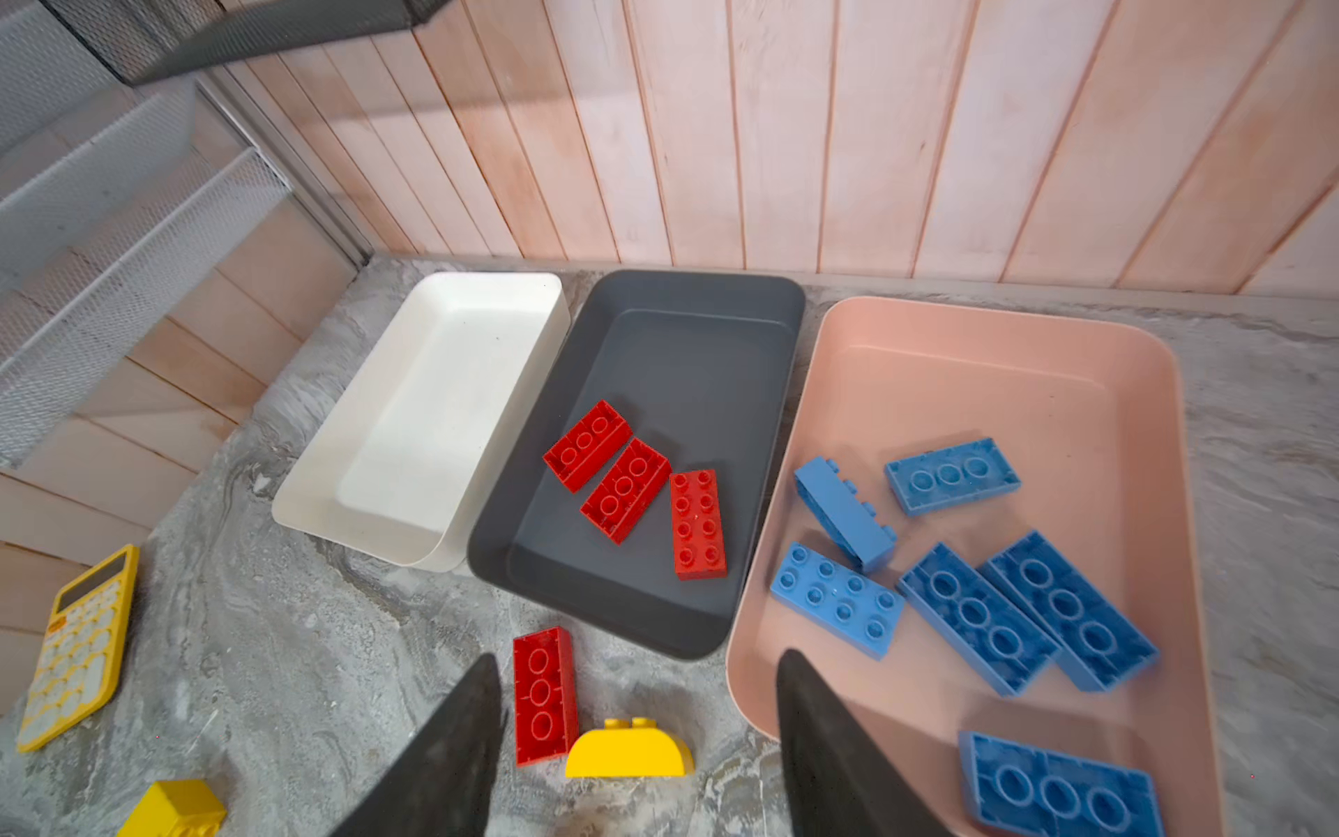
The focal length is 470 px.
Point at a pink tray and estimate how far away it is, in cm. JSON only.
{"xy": [1015, 377], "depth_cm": 31.6}
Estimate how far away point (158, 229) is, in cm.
40.6
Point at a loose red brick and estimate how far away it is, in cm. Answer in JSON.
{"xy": [542, 696], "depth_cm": 28.2}
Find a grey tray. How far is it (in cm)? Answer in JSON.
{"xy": [696, 347], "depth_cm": 40.5}
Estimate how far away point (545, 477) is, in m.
0.377
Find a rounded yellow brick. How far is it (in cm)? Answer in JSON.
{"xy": [626, 750], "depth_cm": 24.2}
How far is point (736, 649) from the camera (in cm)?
25.0
